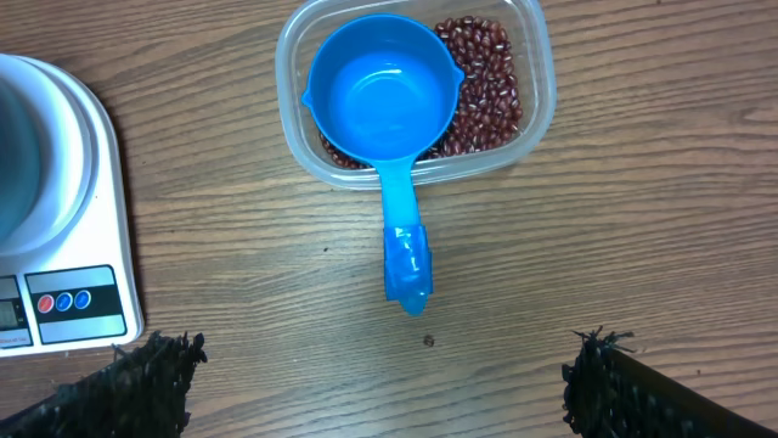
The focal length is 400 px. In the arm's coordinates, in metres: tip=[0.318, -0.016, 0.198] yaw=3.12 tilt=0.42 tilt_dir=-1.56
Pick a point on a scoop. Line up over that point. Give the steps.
Scoop: at (384, 78)
Spot straight below the gripper: (389, 277)
Error right in the picture: about -0.005 m
Error up in the picture: about 0.127 m
Picture right, in the arm's axes = (cos(yaw), sin(yaw)) = (cos(3.12), sin(3.12)) = (-1.000, 0.022)
Picture up, in the arm's axes = (-sin(yaw), cos(yaw)) = (-0.022, -1.000)
Move = error right * picture right + error up * picture up = -0.005 * (-1.000, 0.022) + 0.127 * (-0.022, -1.000) = (0.002, -0.127) m
New position = tip + move = (0.318, -0.016) + (0.002, -0.127) = (0.320, -0.143) m
Distance to move = sqrt(0.002^2 + (-0.127)^2) = 0.127 m
Already lined up (within 0.02 m)? 0.127 >= 0.02, so no
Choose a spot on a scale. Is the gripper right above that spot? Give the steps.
Scale: at (68, 293)
Spot straight below the gripper: (389, 277)
Error right in the picture: about -0.240 m
Error up in the picture: about -0.025 m
Picture right, in the arm's axes = (cos(yaw), sin(yaw)) = (cos(3.12), sin(3.12)) = (-1.000, 0.022)
Picture up, in the arm's axes = (-sin(yaw), cos(yaw)) = (-0.022, -1.000)
Move = error right * picture right + error up * picture up = -0.240 * (-1.000, 0.022) + (-0.025) * (-0.022, -1.000) = (0.241, 0.020) m
New position = tip + move = (0.318, -0.016) + (0.241, 0.020) = (0.559, 0.004) m
Distance to move = sqrt(0.241^2 + 0.020^2) = 0.242 m
Lined up (within 0.02 m)? 0.242 >= 0.02, so no
